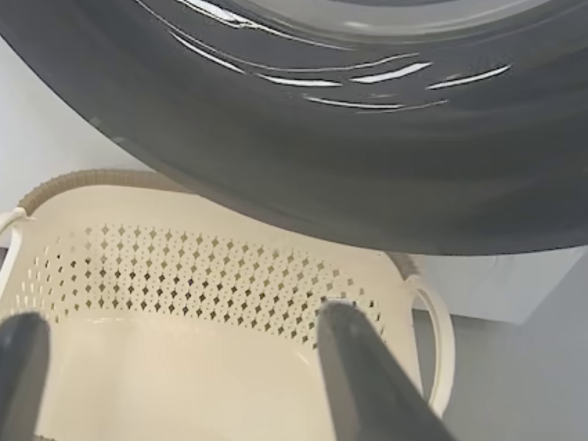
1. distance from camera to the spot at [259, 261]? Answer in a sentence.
The estimated depth of the spot at [259, 261] from the camera is 50.3cm.
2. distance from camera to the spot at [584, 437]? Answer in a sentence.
The estimated depth of the spot at [584, 437] from the camera is 55.8cm.
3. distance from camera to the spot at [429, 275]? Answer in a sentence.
The estimated depth of the spot at [429, 275] from the camera is 55.3cm.
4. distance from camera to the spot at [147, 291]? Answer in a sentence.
The estimated depth of the spot at [147, 291] from the camera is 51.8cm.
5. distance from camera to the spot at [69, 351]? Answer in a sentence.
The estimated depth of the spot at [69, 351] from the camera is 49.0cm.
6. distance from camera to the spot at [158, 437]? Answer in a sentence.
The estimated depth of the spot at [158, 437] from the camera is 46.7cm.
